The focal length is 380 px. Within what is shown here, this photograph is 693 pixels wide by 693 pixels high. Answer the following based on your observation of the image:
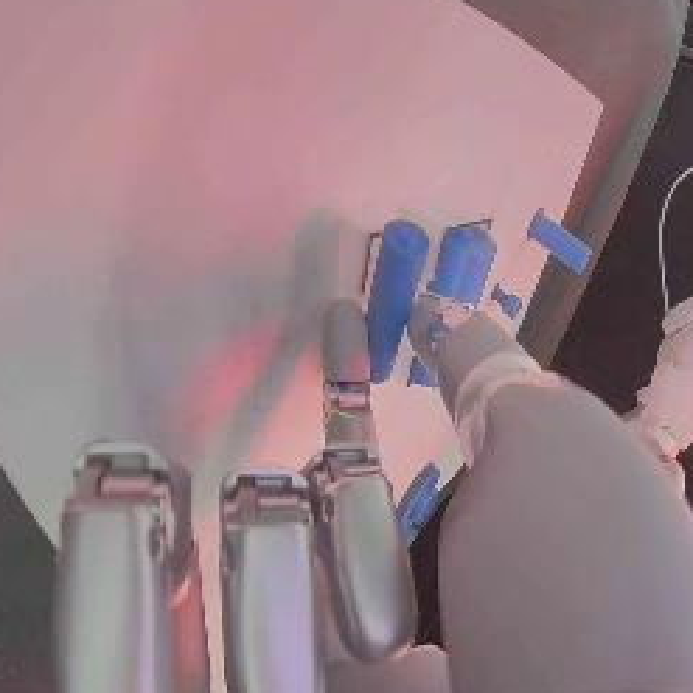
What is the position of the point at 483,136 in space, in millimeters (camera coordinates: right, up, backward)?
(59, 79, -158)

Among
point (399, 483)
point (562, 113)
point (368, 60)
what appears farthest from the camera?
point (399, 483)

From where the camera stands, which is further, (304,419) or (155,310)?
(304,419)

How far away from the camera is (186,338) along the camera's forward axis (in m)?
0.10

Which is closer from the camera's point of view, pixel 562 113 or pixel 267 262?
pixel 267 262

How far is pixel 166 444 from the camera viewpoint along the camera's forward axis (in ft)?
0.36

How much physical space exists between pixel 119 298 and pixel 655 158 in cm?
78.9

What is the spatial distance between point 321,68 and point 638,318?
2.487 ft

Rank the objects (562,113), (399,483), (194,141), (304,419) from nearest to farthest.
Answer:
1. (194,141)
2. (304,419)
3. (562,113)
4. (399,483)

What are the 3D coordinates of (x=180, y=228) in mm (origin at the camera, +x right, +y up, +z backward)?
(-40, 23, -87)

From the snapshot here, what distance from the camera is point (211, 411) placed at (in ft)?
0.39

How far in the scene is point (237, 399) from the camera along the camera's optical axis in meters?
0.12

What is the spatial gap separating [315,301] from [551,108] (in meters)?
0.18

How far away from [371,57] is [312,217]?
0.138ft

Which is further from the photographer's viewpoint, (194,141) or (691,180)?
(691,180)

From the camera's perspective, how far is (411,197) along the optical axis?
143mm

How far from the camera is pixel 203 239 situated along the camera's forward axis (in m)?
0.09

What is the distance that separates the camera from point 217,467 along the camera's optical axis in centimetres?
13.1

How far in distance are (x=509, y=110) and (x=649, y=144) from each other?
619 mm

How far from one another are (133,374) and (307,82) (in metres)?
0.07

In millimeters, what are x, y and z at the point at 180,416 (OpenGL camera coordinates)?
(-51, -15, -110)

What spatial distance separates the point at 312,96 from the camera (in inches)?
3.78

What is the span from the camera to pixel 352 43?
96 mm
